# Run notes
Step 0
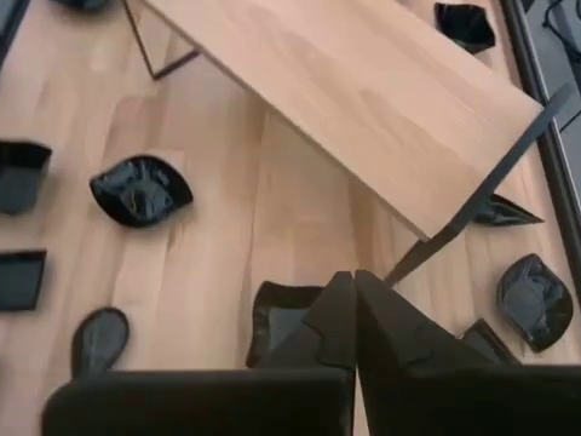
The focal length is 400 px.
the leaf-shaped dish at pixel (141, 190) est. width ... 0.084 m.
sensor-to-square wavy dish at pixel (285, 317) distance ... 0.397 m.
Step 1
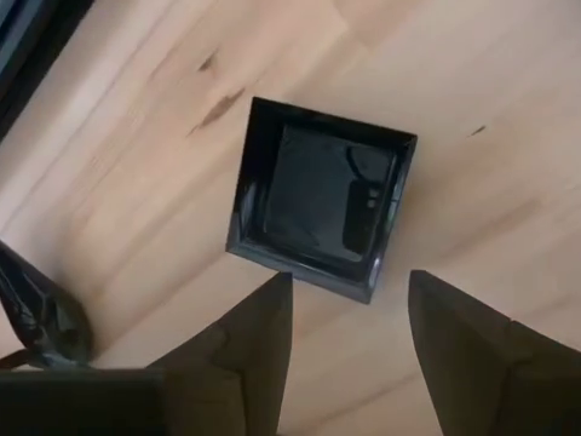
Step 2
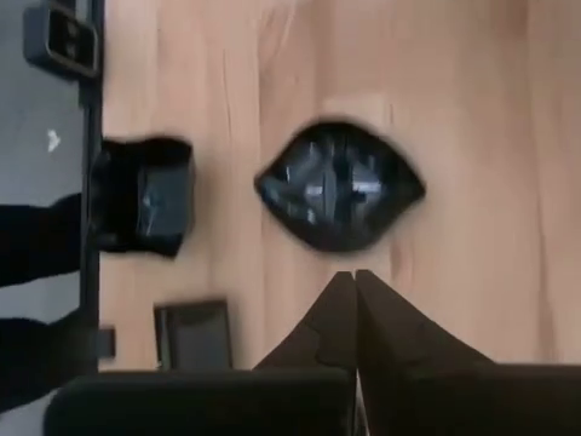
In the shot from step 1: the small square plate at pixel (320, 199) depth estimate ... 0.152 m.
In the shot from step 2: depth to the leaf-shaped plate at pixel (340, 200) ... 0.242 m.
